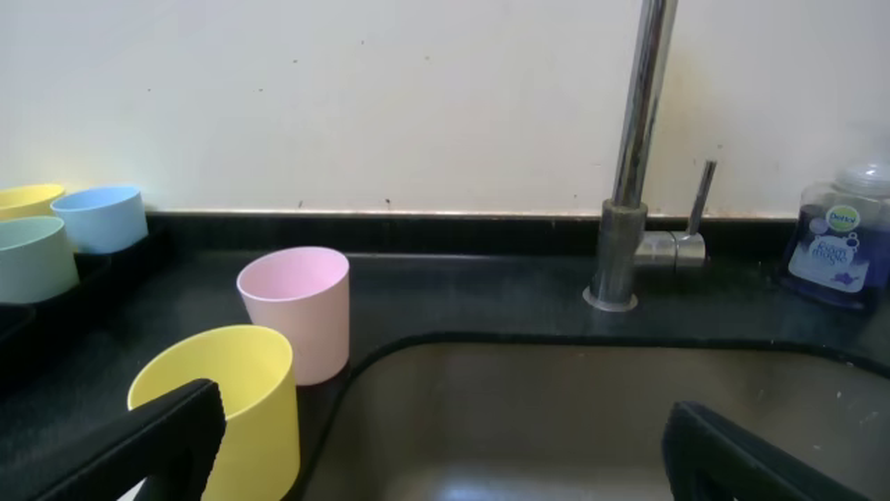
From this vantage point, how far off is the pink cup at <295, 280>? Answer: 0.356 m
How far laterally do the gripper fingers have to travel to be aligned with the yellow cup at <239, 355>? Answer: 0.125 m to the left
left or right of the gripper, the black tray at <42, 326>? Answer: left
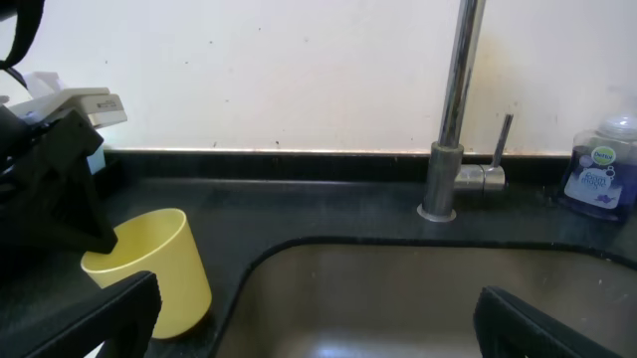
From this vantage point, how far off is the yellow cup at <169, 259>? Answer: 0.225 m
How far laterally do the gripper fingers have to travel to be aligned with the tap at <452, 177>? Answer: 0.154 m to the right
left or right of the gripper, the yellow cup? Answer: left
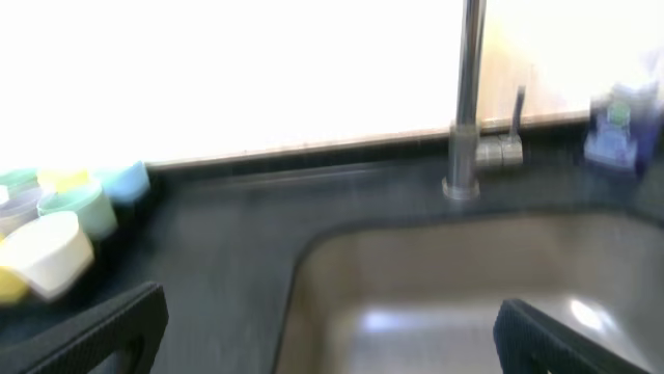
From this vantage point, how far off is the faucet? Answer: 0.425 m
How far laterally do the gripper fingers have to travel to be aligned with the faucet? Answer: 0.202 m to the right
